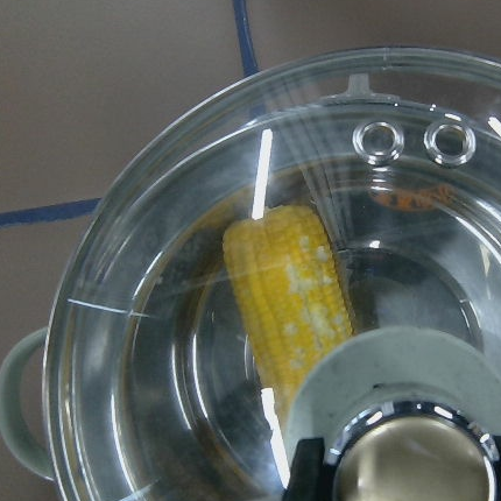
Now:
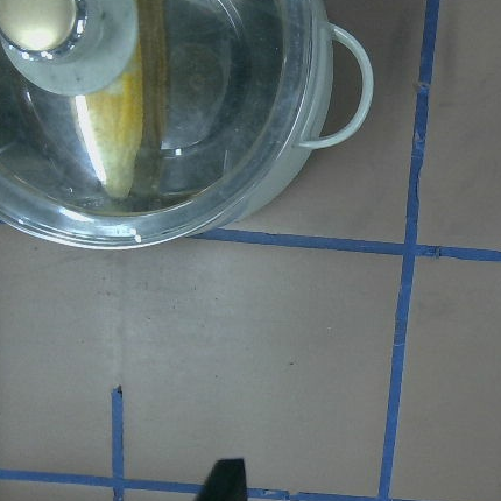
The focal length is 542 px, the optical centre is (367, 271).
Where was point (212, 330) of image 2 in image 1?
out of view
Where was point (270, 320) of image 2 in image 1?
out of view
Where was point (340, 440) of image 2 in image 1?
out of view
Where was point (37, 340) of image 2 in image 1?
out of view
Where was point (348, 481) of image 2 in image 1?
out of view
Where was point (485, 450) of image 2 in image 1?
out of view
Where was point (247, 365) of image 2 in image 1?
out of view
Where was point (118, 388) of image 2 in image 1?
out of view
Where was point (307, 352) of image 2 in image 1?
out of view
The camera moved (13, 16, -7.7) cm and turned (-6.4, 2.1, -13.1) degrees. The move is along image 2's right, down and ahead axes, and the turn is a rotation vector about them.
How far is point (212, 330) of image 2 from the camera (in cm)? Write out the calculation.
In image 1: out of view, so can't triangulate
Estimated depth ≈ 46.8 cm
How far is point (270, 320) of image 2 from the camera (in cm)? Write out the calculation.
In image 1: out of view, so can't triangulate
Estimated depth ≈ 46.6 cm
